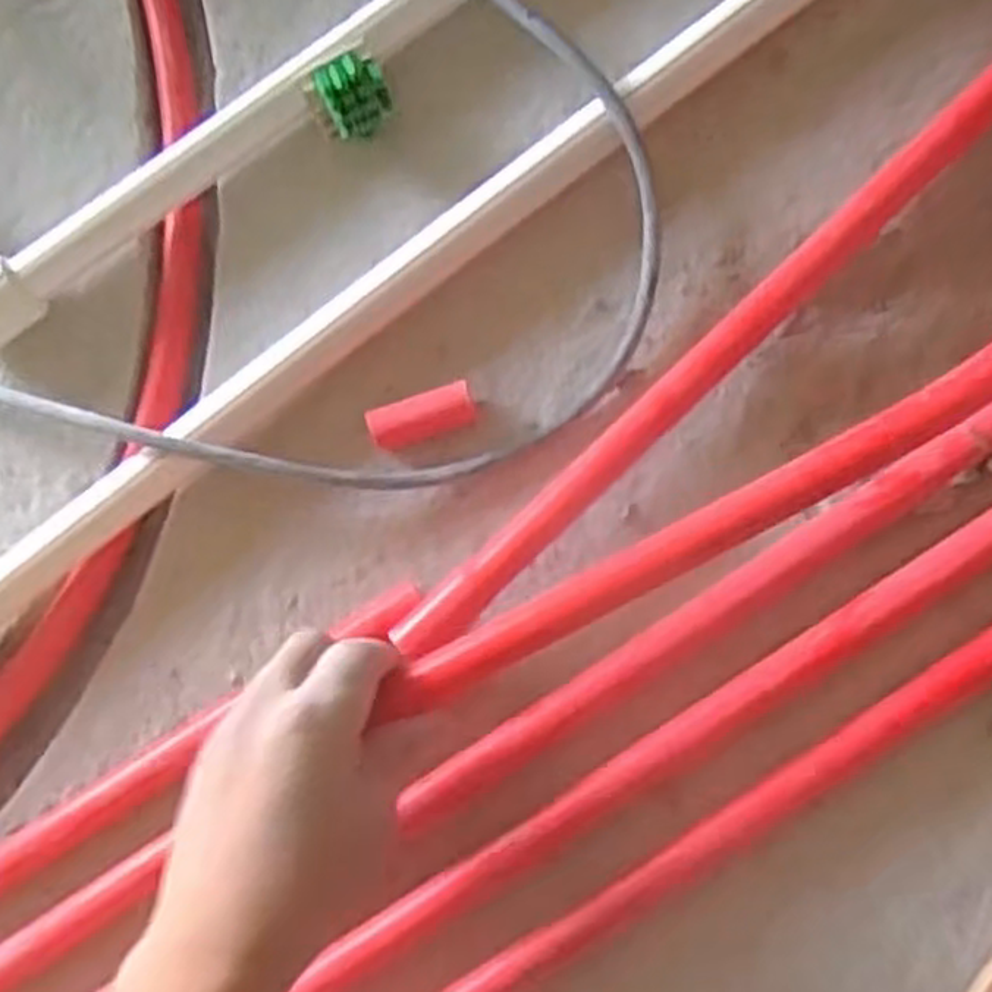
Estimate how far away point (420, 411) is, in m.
0.51
